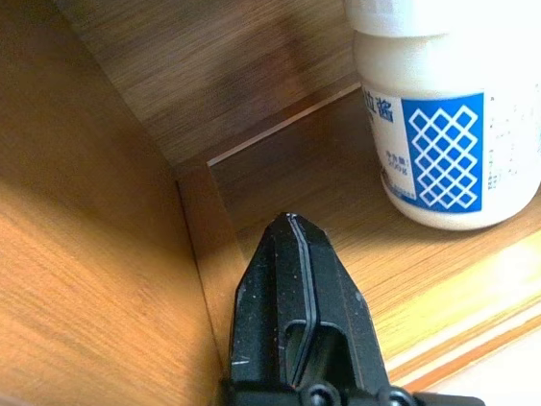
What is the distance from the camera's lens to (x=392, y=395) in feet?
0.202

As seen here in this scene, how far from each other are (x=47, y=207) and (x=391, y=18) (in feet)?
0.296

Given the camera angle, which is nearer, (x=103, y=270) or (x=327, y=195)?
(x=103, y=270)

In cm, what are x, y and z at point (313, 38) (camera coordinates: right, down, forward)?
(2.5, -9.5, 21.7)

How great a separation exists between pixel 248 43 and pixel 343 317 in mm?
182

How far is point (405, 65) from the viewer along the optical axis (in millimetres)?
99

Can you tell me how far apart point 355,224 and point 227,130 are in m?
0.101

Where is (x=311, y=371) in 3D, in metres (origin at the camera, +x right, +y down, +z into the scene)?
(0.008, 0.032, 0.071)

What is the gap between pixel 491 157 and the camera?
0.114 meters

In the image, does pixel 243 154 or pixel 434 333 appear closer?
pixel 434 333

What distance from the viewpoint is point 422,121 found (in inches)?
4.26

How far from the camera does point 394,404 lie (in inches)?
2.42

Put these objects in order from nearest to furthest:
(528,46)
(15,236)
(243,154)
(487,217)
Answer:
1. (15,236)
2. (528,46)
3. (487,217)
4. (243,154)

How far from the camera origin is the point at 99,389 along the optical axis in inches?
2.55

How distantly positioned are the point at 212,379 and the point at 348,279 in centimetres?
4.5

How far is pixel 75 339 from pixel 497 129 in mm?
115

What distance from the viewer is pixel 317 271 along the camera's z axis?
3.15 inches

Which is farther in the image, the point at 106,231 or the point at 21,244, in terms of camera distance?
the point at 106,231

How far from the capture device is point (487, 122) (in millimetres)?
104

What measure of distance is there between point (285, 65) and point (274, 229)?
0.156 metres

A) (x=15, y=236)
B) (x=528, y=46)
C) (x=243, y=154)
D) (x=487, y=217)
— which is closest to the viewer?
(x=15, y=236)

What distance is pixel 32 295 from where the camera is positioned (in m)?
0.062

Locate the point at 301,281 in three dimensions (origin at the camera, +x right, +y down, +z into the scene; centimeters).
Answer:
(0.6, 1.6, 7.6)
